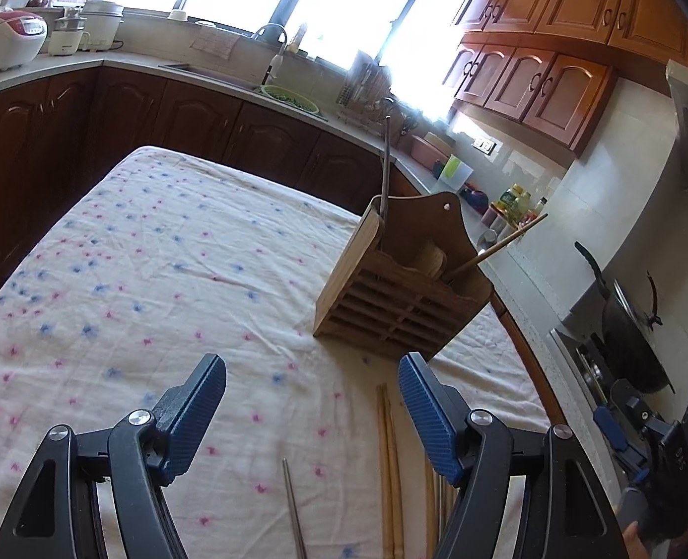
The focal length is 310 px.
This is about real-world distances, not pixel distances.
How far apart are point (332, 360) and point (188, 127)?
1224 millimetres

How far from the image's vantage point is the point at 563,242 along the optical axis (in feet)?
2.678

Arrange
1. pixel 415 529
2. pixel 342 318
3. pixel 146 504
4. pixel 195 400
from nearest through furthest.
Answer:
pixel 146 504 < pixel 195 400 < pixel 415 529 < pixel 342 318

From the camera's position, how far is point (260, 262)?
0.360 m

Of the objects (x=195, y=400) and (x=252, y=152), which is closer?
(x=195, y=400)

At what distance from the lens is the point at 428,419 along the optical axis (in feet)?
0.286

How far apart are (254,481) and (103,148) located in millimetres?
1516

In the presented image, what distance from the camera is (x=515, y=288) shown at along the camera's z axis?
0.694 m

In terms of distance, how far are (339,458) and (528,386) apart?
1.433 ft

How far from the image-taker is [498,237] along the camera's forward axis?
1.115m

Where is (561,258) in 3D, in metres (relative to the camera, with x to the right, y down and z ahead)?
(0.712, -0.064, 0.814)

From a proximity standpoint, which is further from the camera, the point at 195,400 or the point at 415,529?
the point at 415,529

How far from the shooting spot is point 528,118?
3.131 feet

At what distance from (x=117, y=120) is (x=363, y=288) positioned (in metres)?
1.385

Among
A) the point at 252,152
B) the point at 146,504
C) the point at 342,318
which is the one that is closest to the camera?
the point at 146,504

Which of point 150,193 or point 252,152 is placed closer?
point 150,193

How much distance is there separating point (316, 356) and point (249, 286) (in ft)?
0.343

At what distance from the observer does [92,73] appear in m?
0.716

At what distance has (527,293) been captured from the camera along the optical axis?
73.9cm

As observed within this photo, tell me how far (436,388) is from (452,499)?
24.1 cm

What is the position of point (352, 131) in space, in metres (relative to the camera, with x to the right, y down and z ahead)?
(0.052, -0.693, 1.329)

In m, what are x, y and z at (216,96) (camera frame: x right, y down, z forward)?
(-0.497, -0.748, 1.002)

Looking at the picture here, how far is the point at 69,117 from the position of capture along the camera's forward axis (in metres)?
0.715
